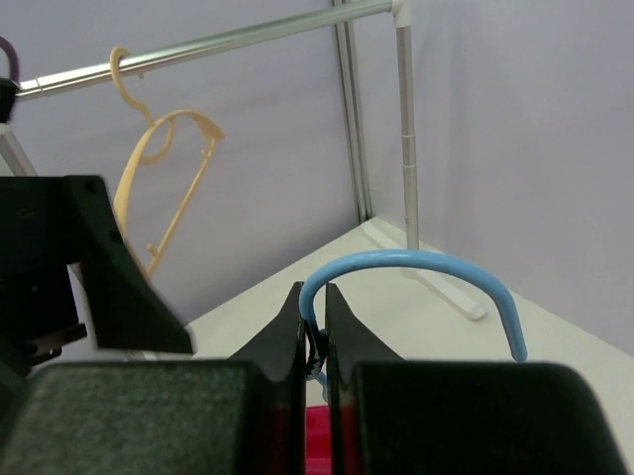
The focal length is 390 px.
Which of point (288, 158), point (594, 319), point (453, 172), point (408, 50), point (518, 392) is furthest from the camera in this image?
point (288, 158)

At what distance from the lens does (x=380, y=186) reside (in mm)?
929

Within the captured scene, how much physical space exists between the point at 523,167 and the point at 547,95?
115mm

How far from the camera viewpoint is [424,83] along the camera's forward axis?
678 millimetres

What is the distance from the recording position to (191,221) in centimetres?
76.7

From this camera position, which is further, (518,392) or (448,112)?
(448,112)

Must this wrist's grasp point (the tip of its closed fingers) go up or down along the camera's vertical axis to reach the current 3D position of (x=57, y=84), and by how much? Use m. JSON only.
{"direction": "up", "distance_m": 0.182}

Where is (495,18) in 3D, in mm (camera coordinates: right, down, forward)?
(240, -307, 526)

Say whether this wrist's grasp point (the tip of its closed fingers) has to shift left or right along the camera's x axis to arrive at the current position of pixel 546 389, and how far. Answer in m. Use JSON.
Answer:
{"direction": "right", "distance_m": 0.021}

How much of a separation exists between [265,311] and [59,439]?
79.4cm

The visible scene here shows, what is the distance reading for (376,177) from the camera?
922 millimetres

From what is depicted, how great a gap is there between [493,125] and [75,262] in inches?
23.59

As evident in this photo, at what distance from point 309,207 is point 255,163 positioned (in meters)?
0.187

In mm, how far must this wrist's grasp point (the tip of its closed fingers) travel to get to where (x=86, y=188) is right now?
150

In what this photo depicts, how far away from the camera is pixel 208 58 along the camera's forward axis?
2.145ft

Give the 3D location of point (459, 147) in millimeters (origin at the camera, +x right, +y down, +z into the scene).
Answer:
(244, -166, 682)

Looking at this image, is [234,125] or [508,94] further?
[234,125]

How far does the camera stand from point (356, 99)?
2.734 feet

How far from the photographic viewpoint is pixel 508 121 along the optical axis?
58.1 cm

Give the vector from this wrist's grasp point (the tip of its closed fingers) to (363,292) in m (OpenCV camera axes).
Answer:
(0.089, 0.086, 0.658)

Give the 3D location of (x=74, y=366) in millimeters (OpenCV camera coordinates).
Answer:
(-22, 11, 34)

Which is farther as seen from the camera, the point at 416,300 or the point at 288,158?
the point at 288,158

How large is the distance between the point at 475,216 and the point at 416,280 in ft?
0.586

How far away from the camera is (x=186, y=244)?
2.563 ft

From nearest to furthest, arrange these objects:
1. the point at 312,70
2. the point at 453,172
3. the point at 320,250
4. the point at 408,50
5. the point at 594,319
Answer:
the point at 408,50 < the point at 594,319 < the point at 453,172 < the point at 312,70 < the point at 320,250

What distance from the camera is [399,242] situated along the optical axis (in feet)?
2.961

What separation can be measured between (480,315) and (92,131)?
28.42 inches
